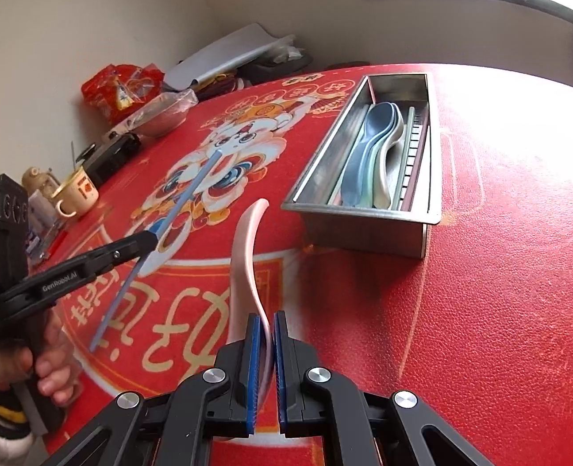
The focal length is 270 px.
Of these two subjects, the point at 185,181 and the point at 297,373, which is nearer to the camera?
the point at 297,373

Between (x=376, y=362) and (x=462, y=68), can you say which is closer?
(x=376, y=362)

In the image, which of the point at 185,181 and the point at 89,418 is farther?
the point at 185,181

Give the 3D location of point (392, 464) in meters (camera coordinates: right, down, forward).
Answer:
(0.031, 0.062, 0.051)

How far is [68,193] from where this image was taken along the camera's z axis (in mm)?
427

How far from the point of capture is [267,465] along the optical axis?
10.1cm

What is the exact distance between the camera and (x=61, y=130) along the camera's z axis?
2.094ft

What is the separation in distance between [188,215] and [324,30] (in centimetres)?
121.8

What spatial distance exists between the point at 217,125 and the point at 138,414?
52.1cm

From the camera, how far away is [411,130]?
10.42 inches

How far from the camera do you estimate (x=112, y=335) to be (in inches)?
7.94

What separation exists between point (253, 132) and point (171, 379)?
35.1 cm

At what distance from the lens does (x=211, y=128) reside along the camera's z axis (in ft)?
1.65

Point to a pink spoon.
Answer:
[246, 247]

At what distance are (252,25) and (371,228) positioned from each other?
1.41m

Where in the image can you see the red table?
(514, 318)

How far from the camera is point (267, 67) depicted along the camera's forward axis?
99.3 cm

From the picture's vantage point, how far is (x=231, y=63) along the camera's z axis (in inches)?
35.27

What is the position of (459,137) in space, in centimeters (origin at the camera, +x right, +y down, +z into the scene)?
(18.1, -10.3, 23.2)

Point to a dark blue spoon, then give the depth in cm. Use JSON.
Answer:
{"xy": [363, 154], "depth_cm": 20.9}

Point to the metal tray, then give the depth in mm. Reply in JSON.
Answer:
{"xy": [359, 225], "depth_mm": 160}
